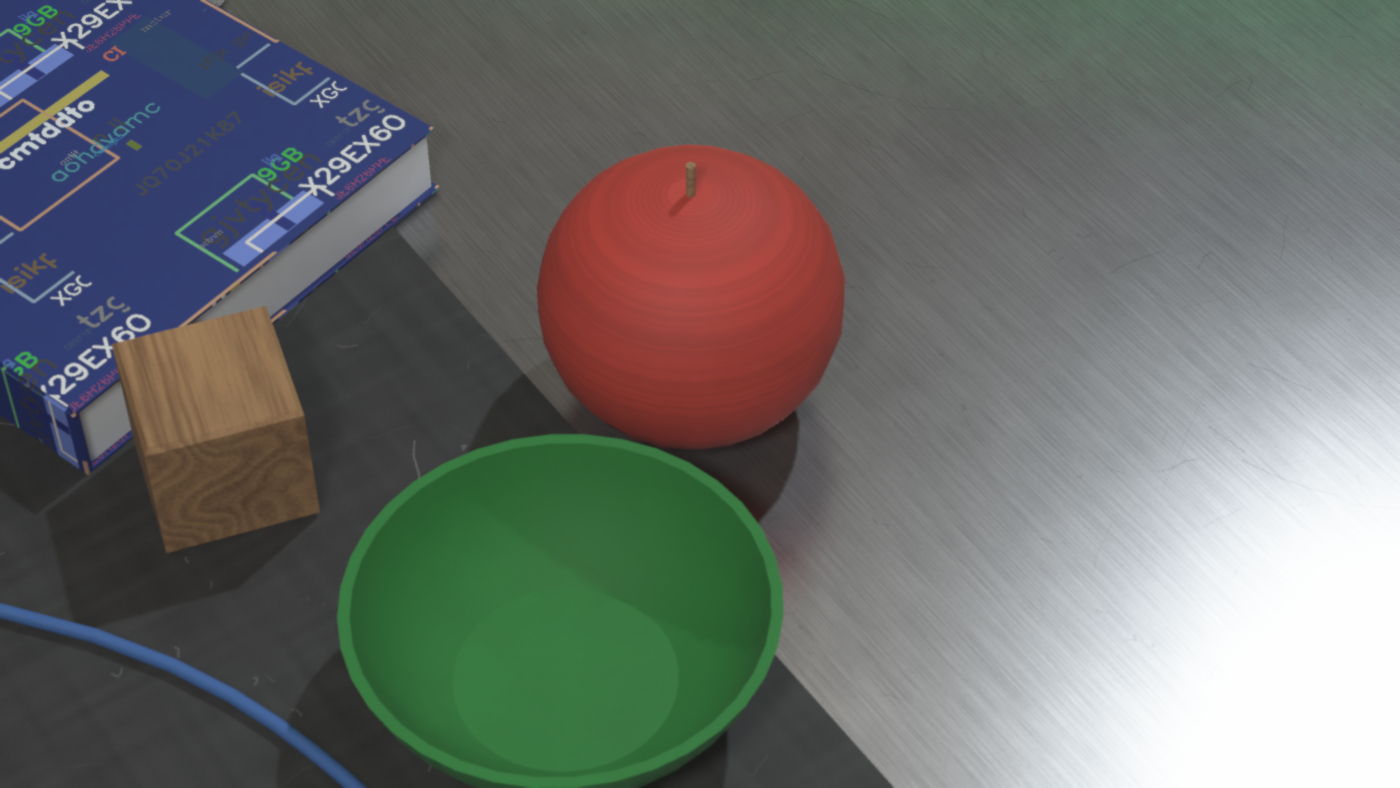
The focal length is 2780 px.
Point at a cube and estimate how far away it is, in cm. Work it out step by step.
Location: (217, 428)
Edges: (191, 324), (246, 531)
Apparent size = √((246 − 191)² + (531 − 324)²) = 214 px
Real size ≈ 5.7 cm
Distance from the camera = focal length × real size / apparent size = 2780 × 5.7 / 214 = 74.0 cm
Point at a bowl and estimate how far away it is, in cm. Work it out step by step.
Location: (561, 613)
Edges: (338, 611), (783, 611)
Apparent size = 783 − 338 = 445 px
Real size ≈ 10.9 cm
Distance from the camera = focal length × real size / apparent size = 2780 × 10.9 / 445 = 68.1 cm
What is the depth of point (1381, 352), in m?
0.789
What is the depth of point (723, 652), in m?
0.700
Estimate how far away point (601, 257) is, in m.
0.718
